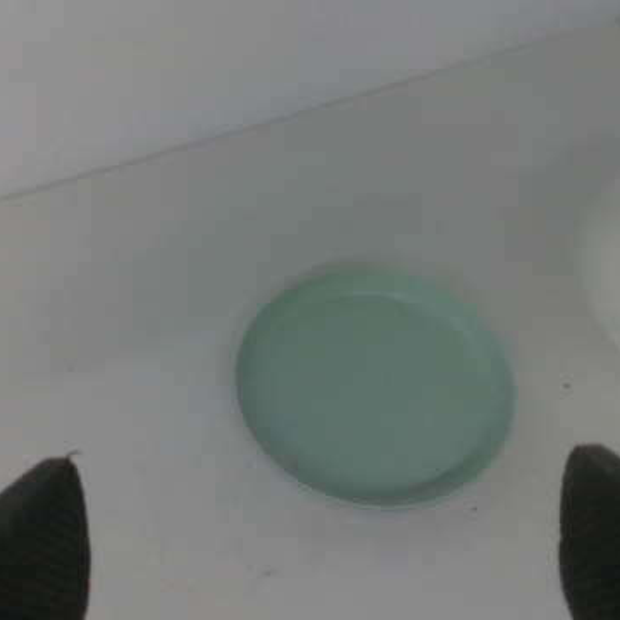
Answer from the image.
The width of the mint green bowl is nineteen centimetres.
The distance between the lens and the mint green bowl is fifty-three centimetres.
